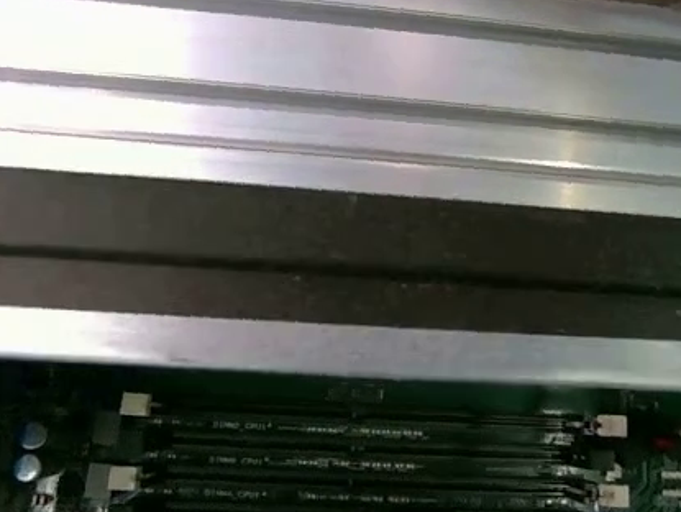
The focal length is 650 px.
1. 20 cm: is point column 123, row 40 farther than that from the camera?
yes
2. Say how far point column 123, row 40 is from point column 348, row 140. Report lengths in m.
0.095 m
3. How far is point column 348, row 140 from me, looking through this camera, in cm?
25.5 cm
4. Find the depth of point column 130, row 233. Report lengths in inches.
2.6 in
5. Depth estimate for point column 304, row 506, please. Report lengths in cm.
20.0 cm
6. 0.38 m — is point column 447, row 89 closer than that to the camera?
yes
